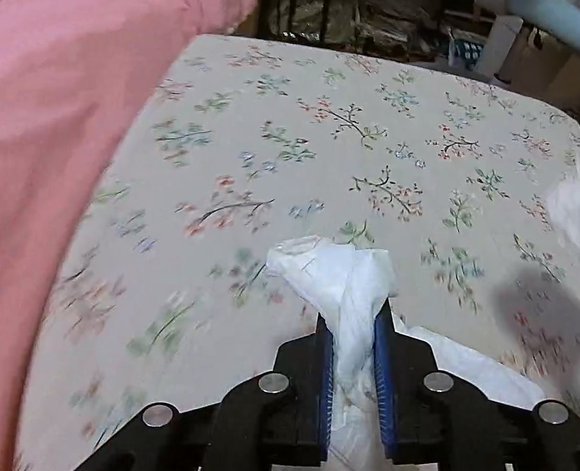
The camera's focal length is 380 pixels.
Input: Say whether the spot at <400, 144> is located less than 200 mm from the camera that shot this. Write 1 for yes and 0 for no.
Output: 0
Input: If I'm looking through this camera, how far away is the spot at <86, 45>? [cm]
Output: It's 27.3 cm away.
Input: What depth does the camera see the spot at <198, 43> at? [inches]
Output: About 14.3 in from the camera.
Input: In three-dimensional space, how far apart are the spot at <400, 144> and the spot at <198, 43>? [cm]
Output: 24.3 cm or so.
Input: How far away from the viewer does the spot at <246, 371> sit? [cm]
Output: 17.3 cm.
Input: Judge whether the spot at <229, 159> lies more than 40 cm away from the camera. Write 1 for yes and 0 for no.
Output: 0
